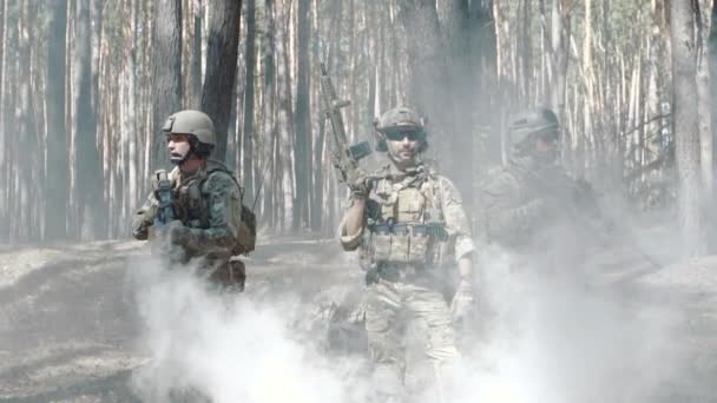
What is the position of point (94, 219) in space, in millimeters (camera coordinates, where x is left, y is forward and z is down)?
(5112, 20828, 355)

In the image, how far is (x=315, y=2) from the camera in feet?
89.1

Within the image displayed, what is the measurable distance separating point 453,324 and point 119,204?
2007 centimetres

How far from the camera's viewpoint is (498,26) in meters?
28.4

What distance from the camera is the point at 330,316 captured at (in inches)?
295

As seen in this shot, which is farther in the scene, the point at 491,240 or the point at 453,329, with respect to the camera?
the point at 491,240

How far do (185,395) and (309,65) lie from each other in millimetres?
20319

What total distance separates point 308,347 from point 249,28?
13461 mm

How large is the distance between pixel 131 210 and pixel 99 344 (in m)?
13.9

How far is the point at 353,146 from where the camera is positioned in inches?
238

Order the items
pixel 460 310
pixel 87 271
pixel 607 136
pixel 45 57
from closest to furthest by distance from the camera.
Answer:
pixel 460 310 < pixel 87 271 < pixel 607 136 < pixel 45 57

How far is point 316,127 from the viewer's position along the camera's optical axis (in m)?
23.1

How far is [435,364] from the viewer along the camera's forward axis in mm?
5918

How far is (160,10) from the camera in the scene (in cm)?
1034

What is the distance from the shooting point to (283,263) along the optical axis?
13.6m

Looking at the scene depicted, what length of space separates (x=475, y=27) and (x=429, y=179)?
19.7ft

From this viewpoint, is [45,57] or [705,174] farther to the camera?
[45,57]

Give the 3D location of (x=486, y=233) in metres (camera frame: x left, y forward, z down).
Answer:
(-0.87, 7.30, 0.22)

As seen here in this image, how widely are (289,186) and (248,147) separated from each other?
3.65 feet

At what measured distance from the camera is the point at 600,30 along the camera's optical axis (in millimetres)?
35938

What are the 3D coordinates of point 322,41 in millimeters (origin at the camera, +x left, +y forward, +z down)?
(968, 28891, -4299)

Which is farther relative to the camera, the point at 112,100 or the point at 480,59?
the point at 112,100

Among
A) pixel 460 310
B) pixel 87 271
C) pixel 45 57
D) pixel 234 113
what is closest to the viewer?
pixel 460 310
